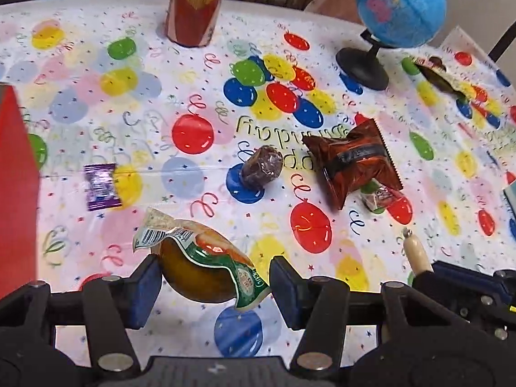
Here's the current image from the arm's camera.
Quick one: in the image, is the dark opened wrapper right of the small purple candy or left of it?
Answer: right
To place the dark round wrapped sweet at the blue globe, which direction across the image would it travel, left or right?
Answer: right
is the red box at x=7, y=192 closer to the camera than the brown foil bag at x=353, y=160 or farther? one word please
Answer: closer
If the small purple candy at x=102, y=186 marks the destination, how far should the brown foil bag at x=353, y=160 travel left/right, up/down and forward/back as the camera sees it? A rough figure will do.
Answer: 23 centimetres left, then 2 centimetres down, then 3 centimetres back
